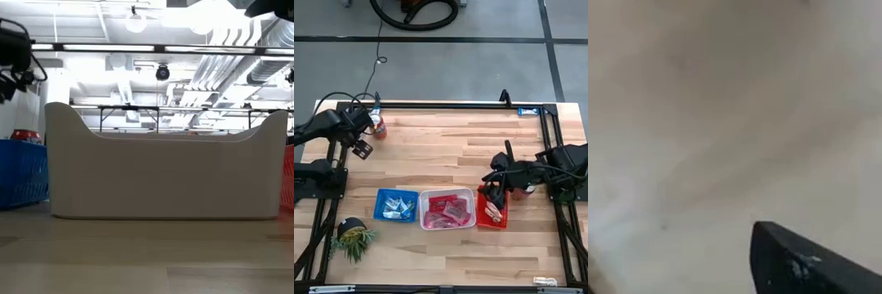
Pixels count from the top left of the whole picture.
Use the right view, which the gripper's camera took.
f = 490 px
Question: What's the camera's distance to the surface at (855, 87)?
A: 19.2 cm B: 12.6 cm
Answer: A

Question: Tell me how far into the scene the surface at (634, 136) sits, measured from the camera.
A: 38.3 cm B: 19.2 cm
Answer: B

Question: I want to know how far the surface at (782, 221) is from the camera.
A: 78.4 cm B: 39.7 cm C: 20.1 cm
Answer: C

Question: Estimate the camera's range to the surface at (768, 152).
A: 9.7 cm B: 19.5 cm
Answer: B

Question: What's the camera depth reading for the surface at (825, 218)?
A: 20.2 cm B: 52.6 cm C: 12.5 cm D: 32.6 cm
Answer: A

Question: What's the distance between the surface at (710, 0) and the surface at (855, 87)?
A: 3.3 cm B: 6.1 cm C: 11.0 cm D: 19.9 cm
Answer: B

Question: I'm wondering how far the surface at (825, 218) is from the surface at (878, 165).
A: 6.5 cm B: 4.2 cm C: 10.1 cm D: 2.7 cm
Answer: D

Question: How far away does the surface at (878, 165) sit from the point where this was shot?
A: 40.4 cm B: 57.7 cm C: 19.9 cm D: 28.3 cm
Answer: C

